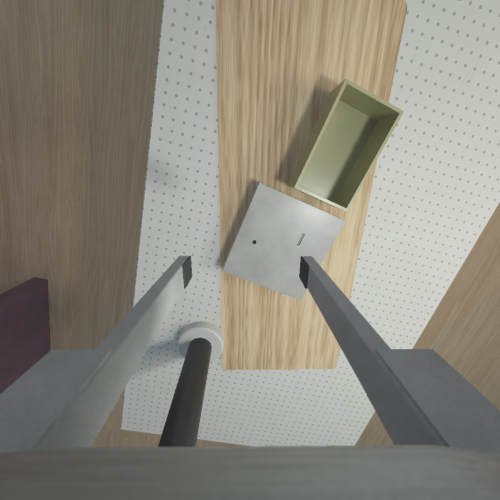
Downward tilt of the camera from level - 71°
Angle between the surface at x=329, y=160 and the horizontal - 0°
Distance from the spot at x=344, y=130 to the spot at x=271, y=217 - 16.8 cm
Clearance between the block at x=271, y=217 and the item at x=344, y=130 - 1.2 cm
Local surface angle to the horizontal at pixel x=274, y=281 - 0°
